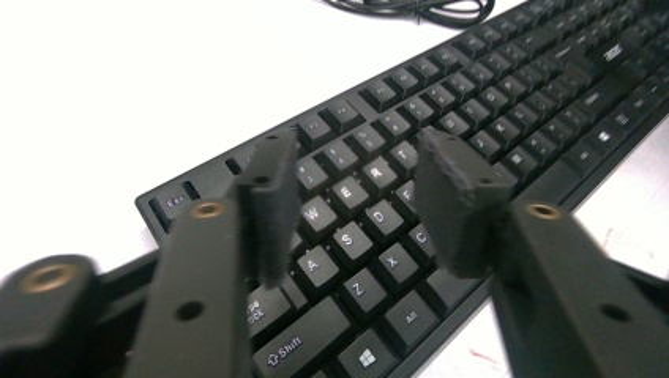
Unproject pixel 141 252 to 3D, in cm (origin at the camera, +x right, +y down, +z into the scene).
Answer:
(-8.6, 2.9, 15.3)

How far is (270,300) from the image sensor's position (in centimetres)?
13.2

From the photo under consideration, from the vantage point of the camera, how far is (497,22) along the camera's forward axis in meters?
0.242

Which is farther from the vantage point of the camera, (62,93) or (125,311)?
(62,93)

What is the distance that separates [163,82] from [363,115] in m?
0.124

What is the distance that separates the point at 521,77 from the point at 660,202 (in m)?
0.109

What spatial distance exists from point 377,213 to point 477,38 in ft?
0.514

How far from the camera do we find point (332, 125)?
0.186m

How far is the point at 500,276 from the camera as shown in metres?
0.078

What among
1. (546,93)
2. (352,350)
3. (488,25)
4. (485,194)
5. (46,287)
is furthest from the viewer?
(488,25)

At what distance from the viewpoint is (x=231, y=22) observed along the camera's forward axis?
0.247 metres

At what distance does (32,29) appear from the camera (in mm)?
219

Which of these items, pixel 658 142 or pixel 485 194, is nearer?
pixel 485 194

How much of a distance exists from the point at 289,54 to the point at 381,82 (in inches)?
2.91

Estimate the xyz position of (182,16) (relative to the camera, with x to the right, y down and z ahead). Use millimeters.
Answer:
(-109, -124, 244)

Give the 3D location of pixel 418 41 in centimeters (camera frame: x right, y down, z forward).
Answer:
(6.6, -11.2, 25.9)

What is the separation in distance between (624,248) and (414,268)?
0.414ft

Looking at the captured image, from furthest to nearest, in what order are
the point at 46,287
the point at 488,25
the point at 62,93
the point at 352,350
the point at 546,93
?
1. the point at 488,25
2. the point at 546,93
3. the point at 62,93
4. the point at 352,350
5. the point at 46,287

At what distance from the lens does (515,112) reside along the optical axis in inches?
8.00

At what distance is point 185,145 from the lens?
18.5 cm

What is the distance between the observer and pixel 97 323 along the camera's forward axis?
0.201ft

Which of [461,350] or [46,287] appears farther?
[461,350]

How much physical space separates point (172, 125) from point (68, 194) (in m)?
0.061
